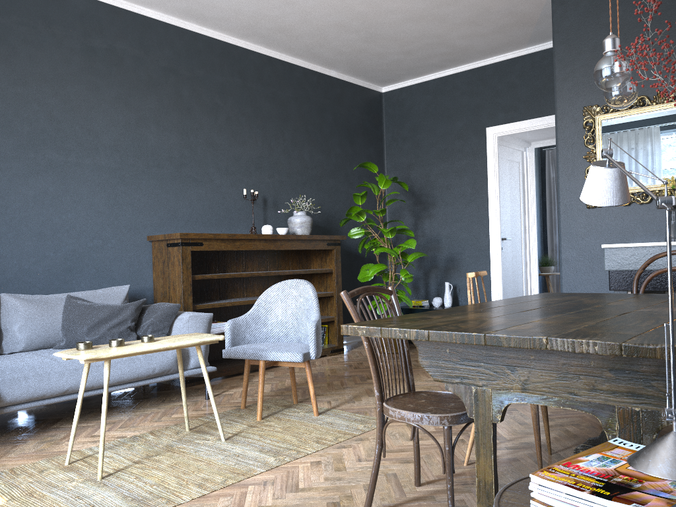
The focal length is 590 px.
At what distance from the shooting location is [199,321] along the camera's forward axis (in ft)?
13.0

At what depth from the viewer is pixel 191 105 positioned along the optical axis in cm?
502

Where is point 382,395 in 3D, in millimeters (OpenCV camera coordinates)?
(164, 486, 2151)

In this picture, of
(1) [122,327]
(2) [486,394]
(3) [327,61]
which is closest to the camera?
(2) [486,394]

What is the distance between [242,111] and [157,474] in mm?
3703

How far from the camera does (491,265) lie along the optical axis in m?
6.18

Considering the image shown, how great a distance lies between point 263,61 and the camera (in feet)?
18.6

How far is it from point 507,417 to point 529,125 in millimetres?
3538

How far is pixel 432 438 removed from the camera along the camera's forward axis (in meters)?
1.95

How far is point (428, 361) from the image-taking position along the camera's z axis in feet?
5.86

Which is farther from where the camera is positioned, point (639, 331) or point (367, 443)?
point (367, 443)

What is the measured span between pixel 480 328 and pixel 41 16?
4.00m

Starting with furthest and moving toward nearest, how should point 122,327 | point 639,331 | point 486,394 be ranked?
1. point 122,327
2. point 486,394
3. point 639,331

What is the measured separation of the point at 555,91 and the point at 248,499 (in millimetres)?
3842

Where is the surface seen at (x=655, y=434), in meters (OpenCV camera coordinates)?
(0.75, 0.40, 1.38)

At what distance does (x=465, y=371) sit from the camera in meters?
1.70

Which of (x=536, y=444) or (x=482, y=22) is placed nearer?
(x=536, y=444)

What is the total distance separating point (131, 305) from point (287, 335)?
1040mm

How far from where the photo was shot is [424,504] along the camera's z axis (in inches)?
86.2

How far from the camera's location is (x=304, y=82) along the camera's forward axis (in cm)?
608

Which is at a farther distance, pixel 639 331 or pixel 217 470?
pixel 217 470

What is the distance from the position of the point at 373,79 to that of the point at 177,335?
15.0 feet

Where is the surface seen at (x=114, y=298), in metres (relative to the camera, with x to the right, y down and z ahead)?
(-1.56, 0.25, 4.09)
